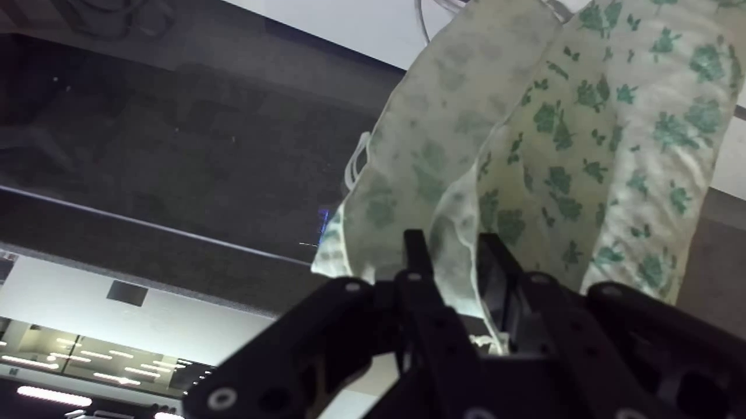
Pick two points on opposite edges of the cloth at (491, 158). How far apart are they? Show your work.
True size ≈ 14.0 cm
Edge pixels: (368, 158), (715, 158)
Size in pixels = 715 - 368 = 347 px
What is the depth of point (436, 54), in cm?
20.4
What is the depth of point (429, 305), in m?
0.106
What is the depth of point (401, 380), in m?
0.090
